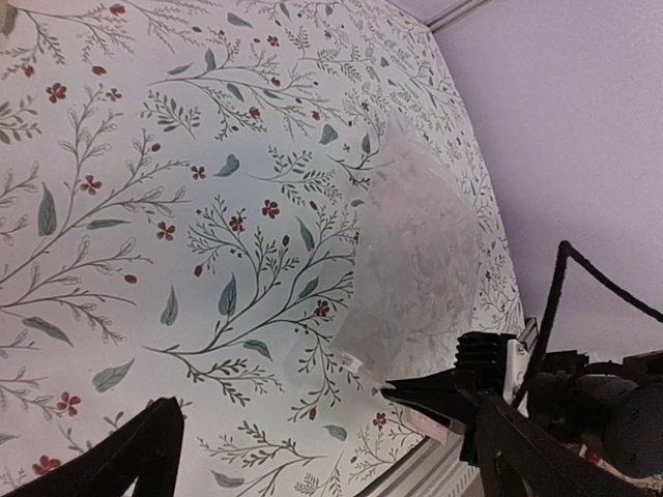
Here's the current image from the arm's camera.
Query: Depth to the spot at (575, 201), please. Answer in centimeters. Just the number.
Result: 59.2
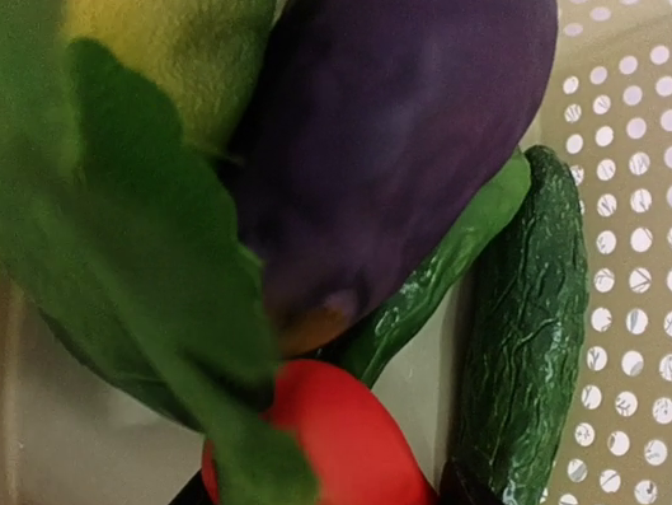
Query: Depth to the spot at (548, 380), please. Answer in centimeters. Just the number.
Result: 12.9
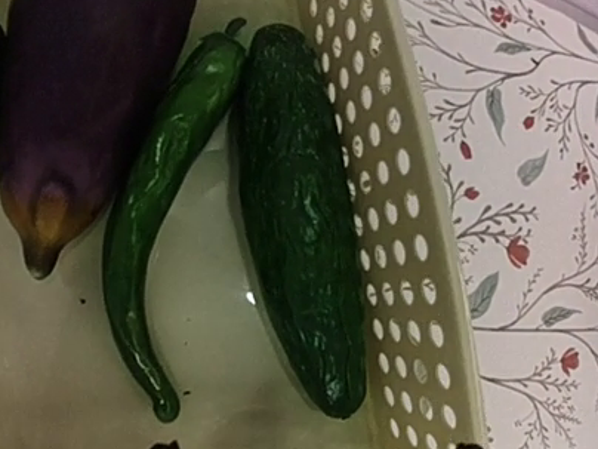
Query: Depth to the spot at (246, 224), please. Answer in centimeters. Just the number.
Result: 20.0
